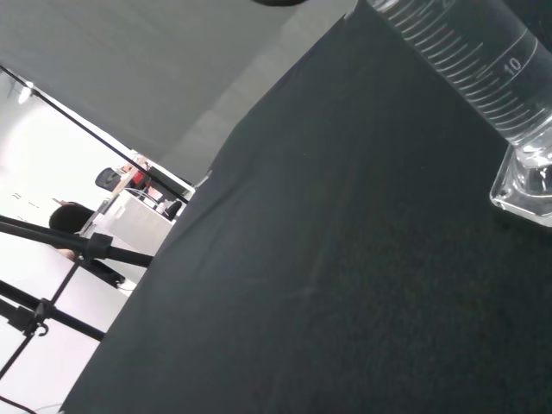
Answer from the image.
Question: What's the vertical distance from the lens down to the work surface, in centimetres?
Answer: around 11.2 cm

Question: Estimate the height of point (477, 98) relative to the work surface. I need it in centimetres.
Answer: around 4.3 cm

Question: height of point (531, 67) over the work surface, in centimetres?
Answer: around 4.0 cm

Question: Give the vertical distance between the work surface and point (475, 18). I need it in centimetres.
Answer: around 6.3 cm

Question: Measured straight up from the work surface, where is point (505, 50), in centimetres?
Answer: around 5.0 cm

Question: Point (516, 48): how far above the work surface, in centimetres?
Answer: around 4.8 cm

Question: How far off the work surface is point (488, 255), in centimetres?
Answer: around 0.0 cm

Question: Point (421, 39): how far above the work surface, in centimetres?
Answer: around 6.9 cm

